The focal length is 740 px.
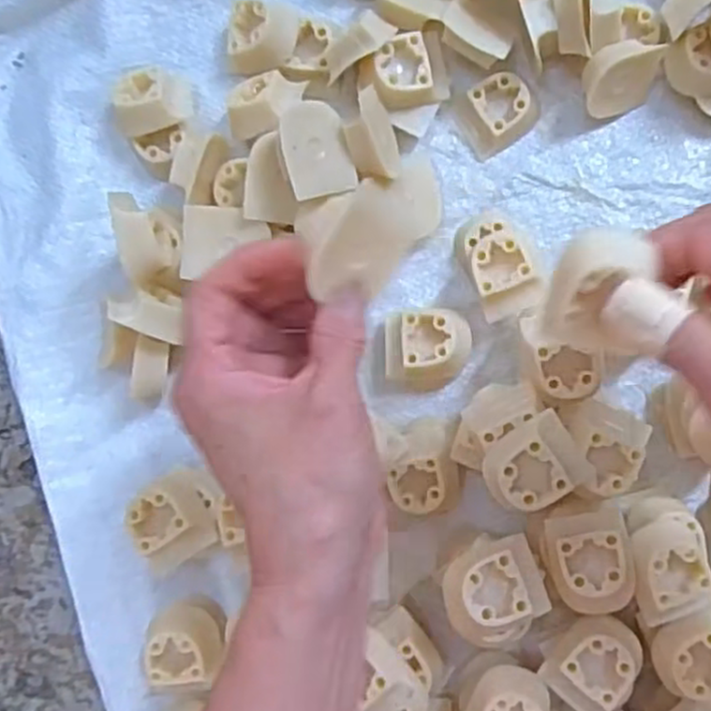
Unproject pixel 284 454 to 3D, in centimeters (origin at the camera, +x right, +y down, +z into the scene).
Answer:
(-2.3, 3.3, 24.8)

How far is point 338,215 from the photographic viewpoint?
0.866ft

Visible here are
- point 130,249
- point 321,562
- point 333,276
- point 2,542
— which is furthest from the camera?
point 2,542

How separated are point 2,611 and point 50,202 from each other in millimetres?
236

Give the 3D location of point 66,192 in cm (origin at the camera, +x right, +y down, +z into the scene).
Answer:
(-16.2, -9.2, 43.5)

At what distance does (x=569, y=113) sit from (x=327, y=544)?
287 millimetres

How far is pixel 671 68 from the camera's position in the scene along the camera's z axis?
385 millimetres

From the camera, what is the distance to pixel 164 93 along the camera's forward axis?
0.414 m

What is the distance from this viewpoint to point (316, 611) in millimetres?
249

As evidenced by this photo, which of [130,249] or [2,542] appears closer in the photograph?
[130,249]

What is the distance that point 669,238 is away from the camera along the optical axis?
9.95 inches

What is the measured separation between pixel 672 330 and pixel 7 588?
399 mm

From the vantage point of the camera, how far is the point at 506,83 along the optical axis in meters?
0.401

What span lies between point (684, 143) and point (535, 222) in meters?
0.096

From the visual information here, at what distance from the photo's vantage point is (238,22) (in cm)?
41.7

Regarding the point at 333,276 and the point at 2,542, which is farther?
the point at 2,542

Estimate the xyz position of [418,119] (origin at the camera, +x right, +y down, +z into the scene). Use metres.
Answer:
(0.036, -0.131, 0.407)

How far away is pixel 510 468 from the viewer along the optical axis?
1.110ft

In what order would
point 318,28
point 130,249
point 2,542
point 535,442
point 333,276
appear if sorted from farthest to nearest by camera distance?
point 2,542 → point 318,28 → point 130,249 → point 535,442 → point 333,276

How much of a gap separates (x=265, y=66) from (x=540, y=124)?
0.158 metres

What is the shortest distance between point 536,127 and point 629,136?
5.3 cm

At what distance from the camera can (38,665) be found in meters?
0.449
